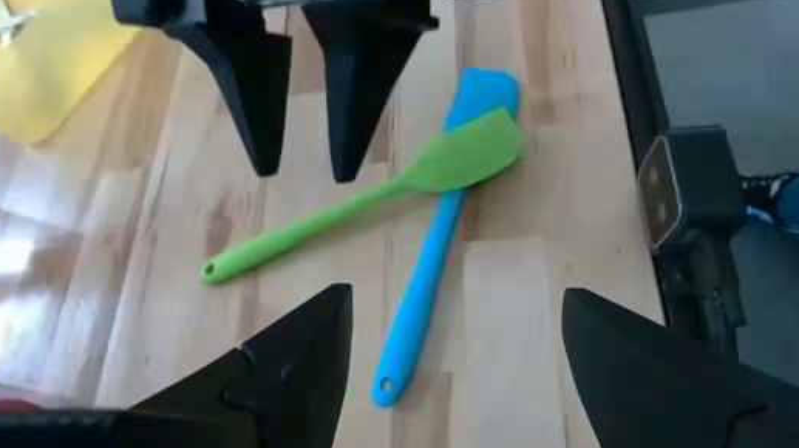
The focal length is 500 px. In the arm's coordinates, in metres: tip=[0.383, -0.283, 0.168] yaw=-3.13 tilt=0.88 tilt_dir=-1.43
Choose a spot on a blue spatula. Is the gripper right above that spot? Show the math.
Blue spatula: at (428, 275)
Going straight down, the gripper lands at: (483, 425)
Gap right in the image ≈ -0.023 m
Gap up in the image ≈ 0.074 m
Image right, in the arm's axes = (cos(yaw), sin(yaw)) = (cos(-3.13), sin(-3.13)) = (-1.000, -0.012)
Image up, in the arm's axes = (-sin(yaw), cos(yaw)) = (0.012, -1.000)
Move = gap right · image right + gap up · image up = -0.023 · (-1.000, -0.012) + 0.074 · (0.012, -1.000) = (0.024, -0.074) m
Goal = tip + move = (0.383, -0.283) + (0.024, -0.074) = (0.407, -0.357) m
Distance to move = √(0.024² + (-0.074)²) = 0.078 m
Lined up (within 0.02 m)? 0.078 ≥ 0.02, so no
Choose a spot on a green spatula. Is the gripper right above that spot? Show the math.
Green spatula: at (357, 206)
Going straight down, the gripper lands at: (483, 425)
Gap right in the image ≈ -0.066 m
Gap up in the image ≈ 0.124 m
Image right, in the arm's axes = (cos(yaw), sin(yaw)) = (cos(-3.13), sin(-3.13)) = (-1.000, -0.012)
Image up, in the arm's axes = (-sin(yaw), cos(yaw)) = (0.012, -1.000)
Move = gap right · image right + gap up · image up = -0.066 · (-1.000, -0.012) + 0.124 · (0.012, -1.000) = (0.067, -0.123) m
Goal = tip + move = (0.383, -0.283) + (0.067, -0.123) = (0.450, -0.406) m
Distance to move = √(0.067² + (-0.123)²) = 0.140 m
Lined up (within 0.02 m)? 0.140 ≥ 0.02, so no
